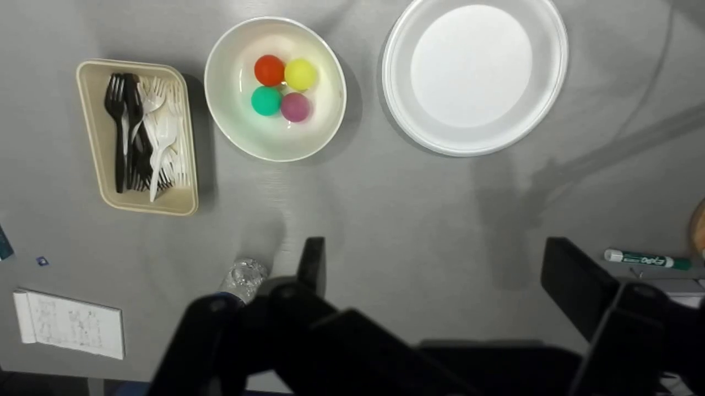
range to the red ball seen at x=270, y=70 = 0.514 m
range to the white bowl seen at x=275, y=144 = 0.553 m
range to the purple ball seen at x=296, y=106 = 0.530 m
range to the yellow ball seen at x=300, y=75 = 0.512 m
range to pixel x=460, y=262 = 0.655 m
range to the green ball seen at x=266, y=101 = 0.529 m
